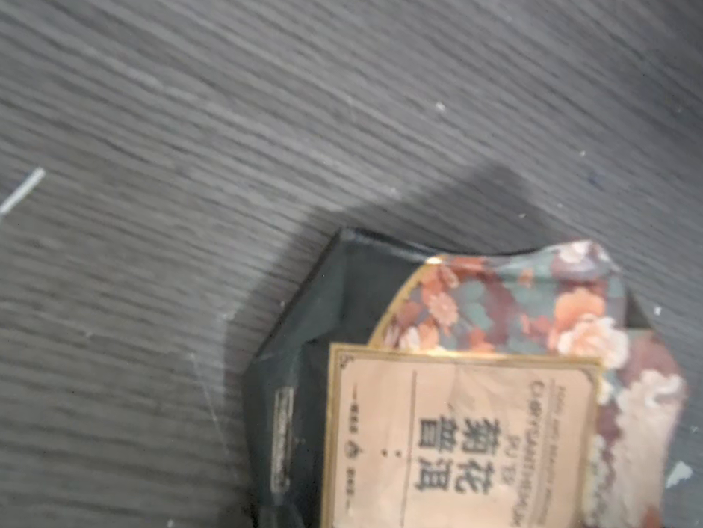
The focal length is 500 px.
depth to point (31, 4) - 0.064 m
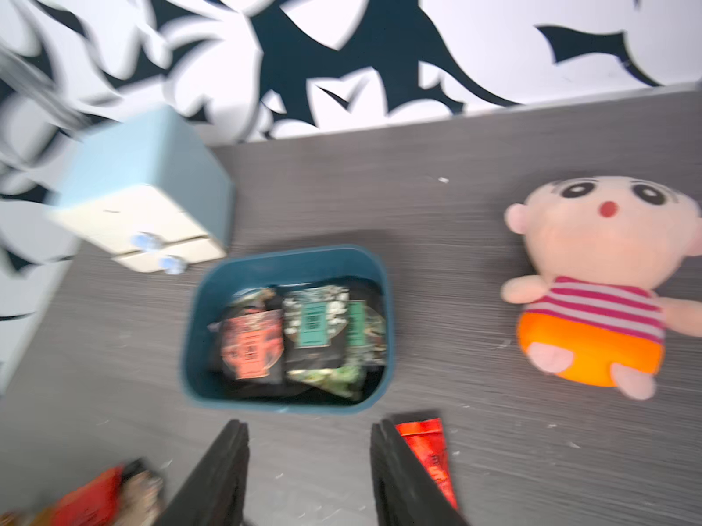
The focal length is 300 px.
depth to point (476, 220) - 0.399 m
